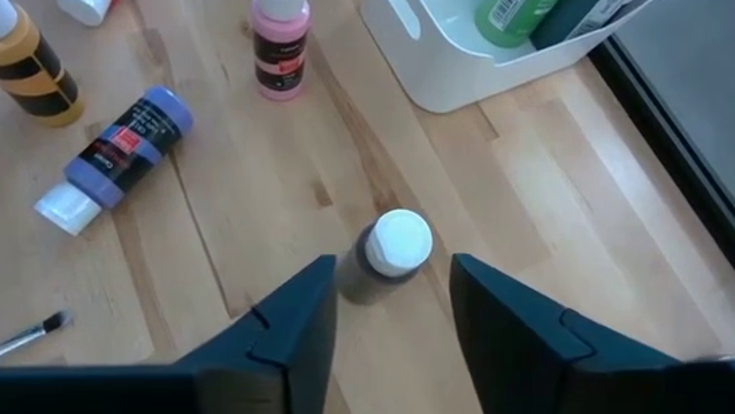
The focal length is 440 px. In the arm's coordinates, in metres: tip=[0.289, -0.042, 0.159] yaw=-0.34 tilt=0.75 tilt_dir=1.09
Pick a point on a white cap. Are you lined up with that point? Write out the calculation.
White cap: at (388, 252)
Spot straight below the gripper: (341, 335)
Gap right in the picture ≈ 0.011 m
Gap up in the picture ≈ 0.027 m
Picture right, in the arm's axes = (cos(yaw), sin(yaw)) = (cos(-0.34), sin(-0.34)) = (0.943, -0.333)
Picture up, in the arm's axes = (-sin(yaw), cos(yaw)) = (0.333, 0.943)
Move = gap right × picture right + gap up × picture up = 0.011 × (0.943, -0.333) + 0.027 × (0.333, 0.943) = (0.019, 0.022) m
Goal = tip + move = (0.289, -0.042) + (0.019, 0.022) = (0.308, -0.020) m
Distance to move = √(0.019² + 0.022²) = 0.029 m
Lined up (within 0.02 m)? 0.029 ≥ 0.02, so no
